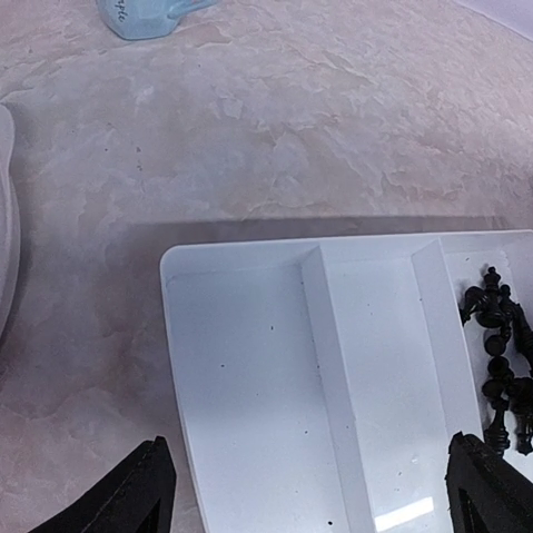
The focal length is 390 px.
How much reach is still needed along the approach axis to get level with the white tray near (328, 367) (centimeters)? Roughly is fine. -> 10
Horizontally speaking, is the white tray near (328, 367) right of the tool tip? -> yes
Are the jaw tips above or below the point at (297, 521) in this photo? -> above
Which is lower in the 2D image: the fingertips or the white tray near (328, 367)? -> the fingertips
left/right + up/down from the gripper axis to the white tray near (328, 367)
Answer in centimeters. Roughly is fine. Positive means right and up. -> (1, -5)
